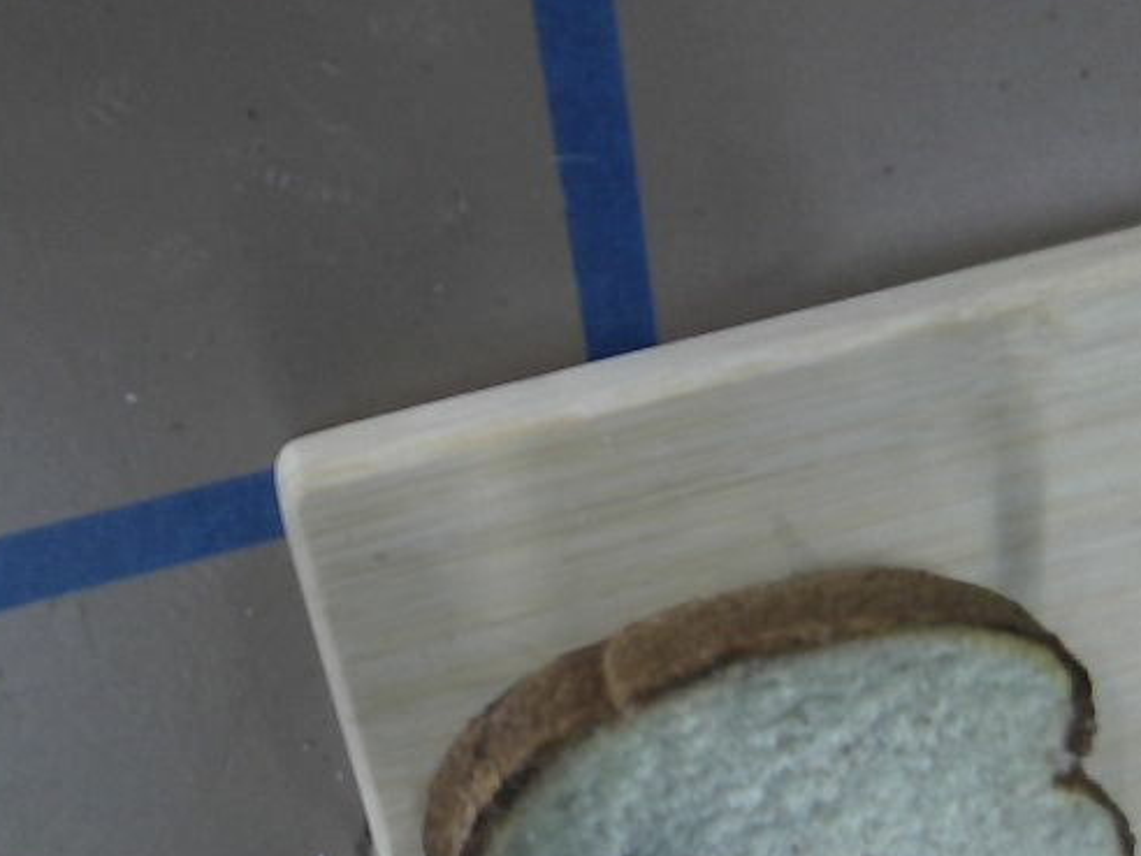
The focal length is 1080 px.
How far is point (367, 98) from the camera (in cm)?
12.7
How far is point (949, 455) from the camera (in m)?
0.141
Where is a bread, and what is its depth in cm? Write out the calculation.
Pixel: (836, 755)
Edges: (425, 842), (1128, 830)
Apparent span = √((1128 − 425)² + (842 − 830)²) = 703 px
True span ≈ 9.8 cm
Distance from the camera = focal length × true span / apparent span = 1080 × 9.8 / 703 = 15.1 cm
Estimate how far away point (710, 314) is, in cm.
14.3
